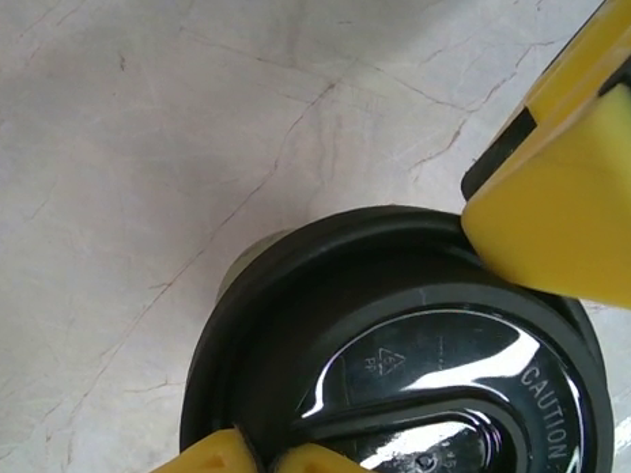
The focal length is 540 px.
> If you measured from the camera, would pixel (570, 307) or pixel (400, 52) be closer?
pixel (570, 307)
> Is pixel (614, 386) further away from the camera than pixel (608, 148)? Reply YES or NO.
YES
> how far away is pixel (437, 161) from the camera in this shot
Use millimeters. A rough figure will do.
218
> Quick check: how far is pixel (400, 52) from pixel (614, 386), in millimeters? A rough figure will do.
178
